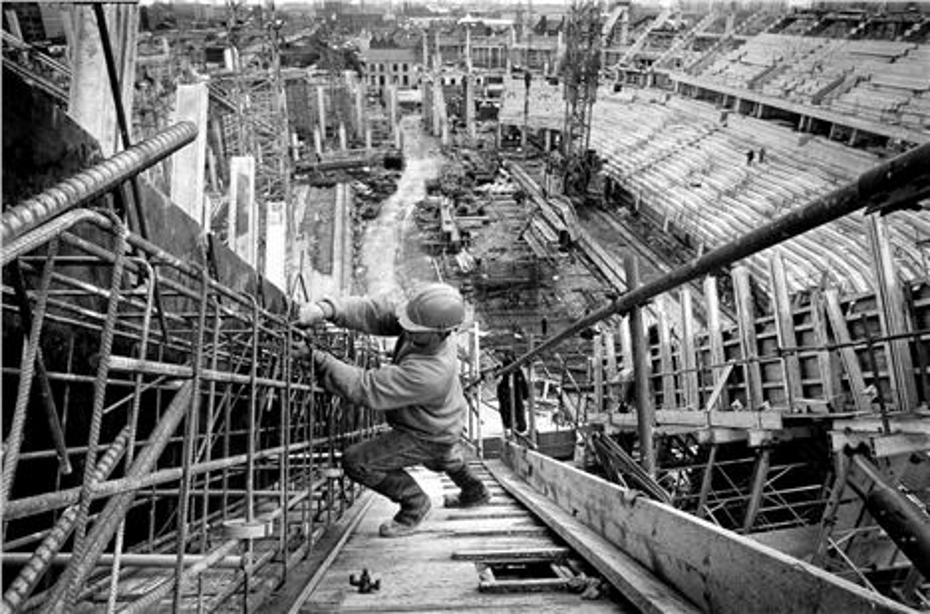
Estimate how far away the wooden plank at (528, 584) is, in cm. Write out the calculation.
Endpoints: (477, 587), (567, 583)
True size ≈ 32.2 cm
Size in the image = √((567 − 477)² + (587 − 583)²) = 90 px
Focal length ≈ 730 px
Depth = focal length × true size ÷ size in the image = 730 × 32.2 ÷ 90 = 261.2 cm
